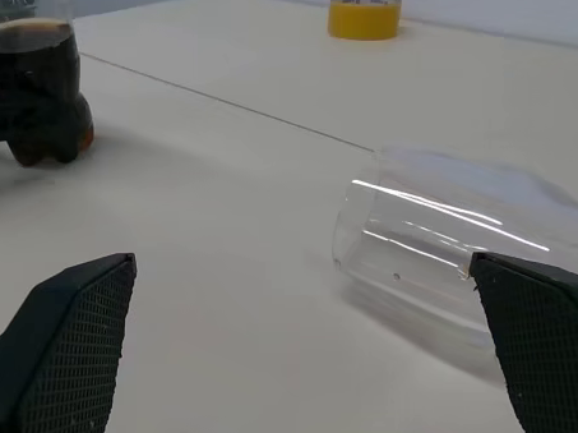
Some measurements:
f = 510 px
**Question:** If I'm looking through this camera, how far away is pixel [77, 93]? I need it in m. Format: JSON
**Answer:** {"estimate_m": 0.326}

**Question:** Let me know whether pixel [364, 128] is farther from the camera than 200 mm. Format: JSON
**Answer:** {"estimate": true}

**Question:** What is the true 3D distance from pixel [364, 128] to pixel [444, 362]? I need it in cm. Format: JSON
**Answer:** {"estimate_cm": 23.3}

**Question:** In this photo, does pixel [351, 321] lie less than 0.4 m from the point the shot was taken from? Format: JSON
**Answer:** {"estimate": true}

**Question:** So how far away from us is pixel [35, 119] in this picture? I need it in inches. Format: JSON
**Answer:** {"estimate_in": 11.9}

